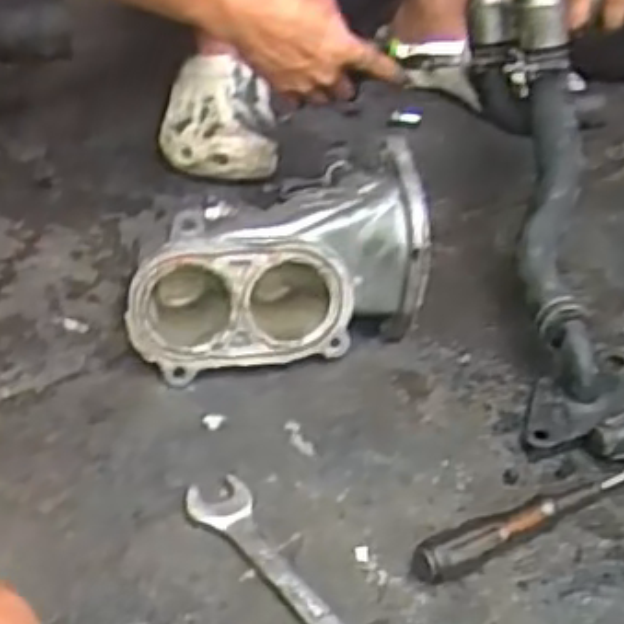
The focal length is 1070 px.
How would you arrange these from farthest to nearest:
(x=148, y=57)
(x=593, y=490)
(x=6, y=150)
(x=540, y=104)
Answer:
(x=148, y=57) → (x=6, y=150) → (x=540, y=104) → (x=593, y=490)

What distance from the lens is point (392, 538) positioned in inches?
27.55

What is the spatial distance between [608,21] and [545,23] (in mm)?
57

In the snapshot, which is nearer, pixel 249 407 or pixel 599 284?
pixel 249 407

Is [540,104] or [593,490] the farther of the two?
[540,104]

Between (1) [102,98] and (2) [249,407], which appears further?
(1) [102,98]

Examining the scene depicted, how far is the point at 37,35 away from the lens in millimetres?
882

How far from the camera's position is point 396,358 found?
827 millimetres

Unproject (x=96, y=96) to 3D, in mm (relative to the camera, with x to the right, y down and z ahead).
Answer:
(-229, -229, 1122)

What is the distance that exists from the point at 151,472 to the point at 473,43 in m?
0.429

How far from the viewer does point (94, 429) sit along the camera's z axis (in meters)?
0.756

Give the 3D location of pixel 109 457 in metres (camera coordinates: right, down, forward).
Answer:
(-0.141, 0.101, 0.742)

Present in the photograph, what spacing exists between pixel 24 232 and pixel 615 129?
0.601 meters

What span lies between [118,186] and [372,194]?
11.49 inches

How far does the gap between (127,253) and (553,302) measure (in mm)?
357

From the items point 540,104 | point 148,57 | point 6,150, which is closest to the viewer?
point 540,104

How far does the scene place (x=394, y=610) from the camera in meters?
0.657

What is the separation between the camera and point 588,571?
2.251 ft

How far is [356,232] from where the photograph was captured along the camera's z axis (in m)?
0.776

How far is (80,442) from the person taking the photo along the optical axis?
2.458 feet

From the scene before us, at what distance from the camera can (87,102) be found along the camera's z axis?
1.100 meters

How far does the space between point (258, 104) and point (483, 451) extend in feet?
1.395

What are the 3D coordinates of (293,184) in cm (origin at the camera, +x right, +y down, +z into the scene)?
(-1.5, -10.3, 85.8)
